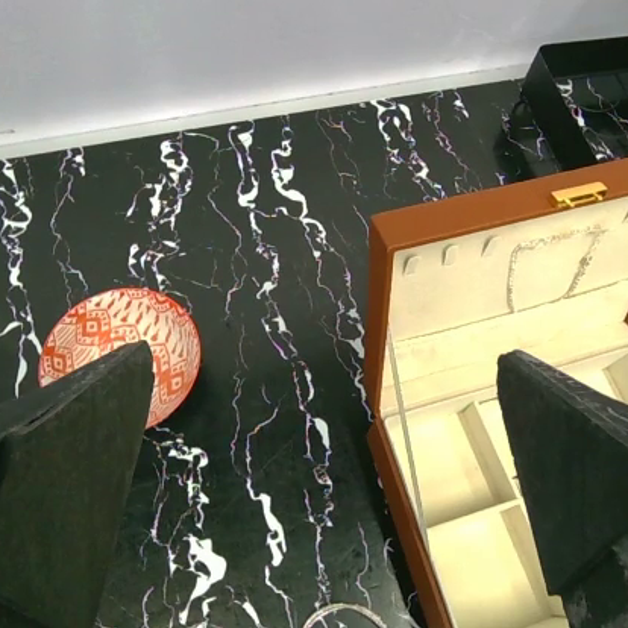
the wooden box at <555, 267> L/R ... right
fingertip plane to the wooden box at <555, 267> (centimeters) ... 18.8
